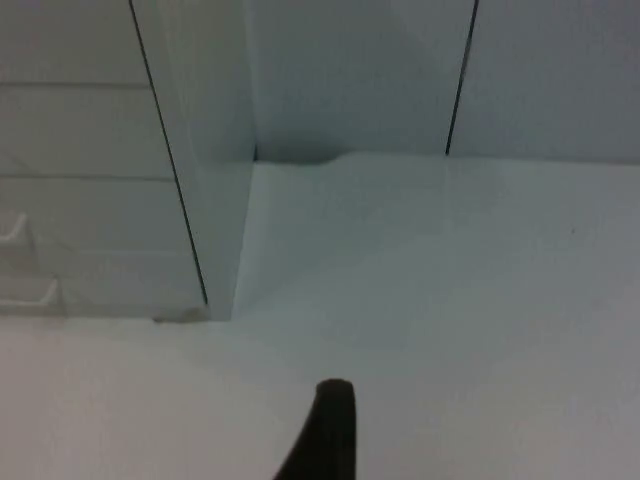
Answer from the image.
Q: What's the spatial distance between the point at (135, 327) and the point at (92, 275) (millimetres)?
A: 71 mm
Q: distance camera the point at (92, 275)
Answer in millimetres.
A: 529 mm
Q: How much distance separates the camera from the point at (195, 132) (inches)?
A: 17.1 in
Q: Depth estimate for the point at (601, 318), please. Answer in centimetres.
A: 58.3 cm
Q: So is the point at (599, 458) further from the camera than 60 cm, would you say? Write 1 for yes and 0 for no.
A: 0
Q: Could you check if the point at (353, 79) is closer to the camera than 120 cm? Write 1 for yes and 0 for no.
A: 1
